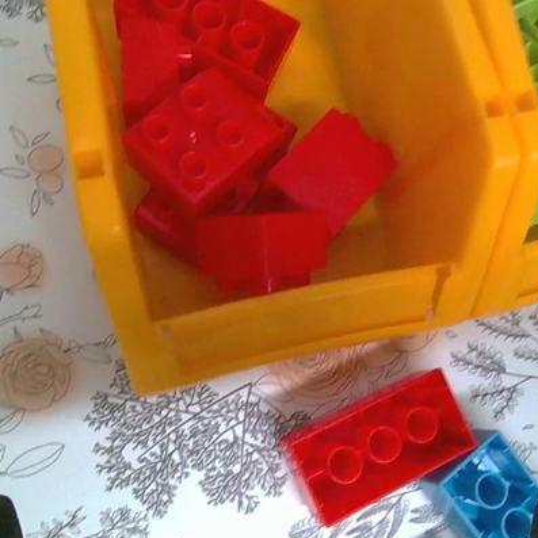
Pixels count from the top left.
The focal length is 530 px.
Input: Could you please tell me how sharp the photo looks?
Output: Slightly soft and grainy
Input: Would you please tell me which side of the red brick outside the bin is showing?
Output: Its hollow underside is showing.
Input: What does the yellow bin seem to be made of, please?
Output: Plastic
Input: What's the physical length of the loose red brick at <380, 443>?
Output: 6.3 cm
